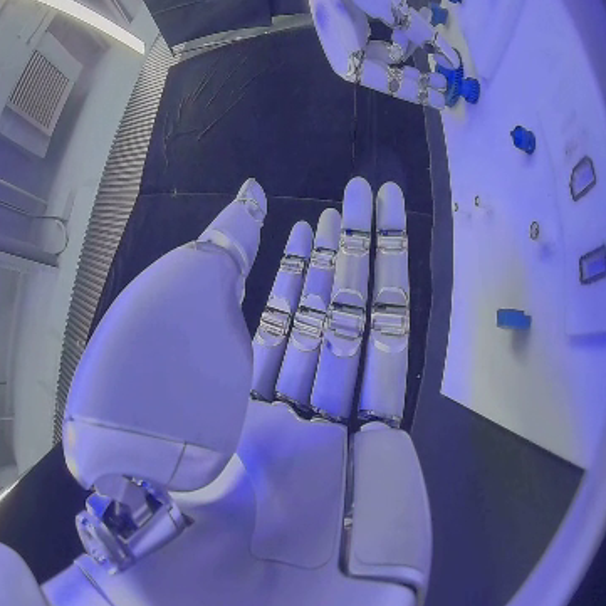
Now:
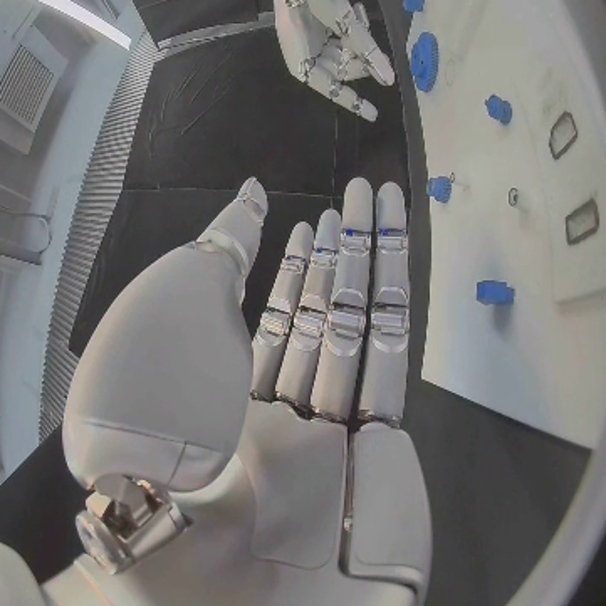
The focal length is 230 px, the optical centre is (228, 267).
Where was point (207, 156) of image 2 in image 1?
[224, 162]
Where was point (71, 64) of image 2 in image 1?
[86, 69]
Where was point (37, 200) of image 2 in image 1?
[54, 203]
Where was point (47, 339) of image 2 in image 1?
[64, 340]
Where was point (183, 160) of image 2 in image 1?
[200, 165]
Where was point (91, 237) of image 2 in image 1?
[108, 240]
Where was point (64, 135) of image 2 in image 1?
[80, 139]
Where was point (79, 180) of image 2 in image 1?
[95, 184]
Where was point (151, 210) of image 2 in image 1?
[168, 215]
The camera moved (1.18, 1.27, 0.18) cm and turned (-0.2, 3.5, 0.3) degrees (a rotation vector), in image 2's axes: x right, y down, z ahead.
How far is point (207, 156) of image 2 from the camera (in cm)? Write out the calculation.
Match in image 1: (224, 162)
Lens distortion: too large to triangulate
Depth ≈ 80.4 cm
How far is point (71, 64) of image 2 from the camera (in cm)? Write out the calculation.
Match in image 1: (86, 69)
Lens distortion: too large to triangulate
Depth ≈ 131.5 cm
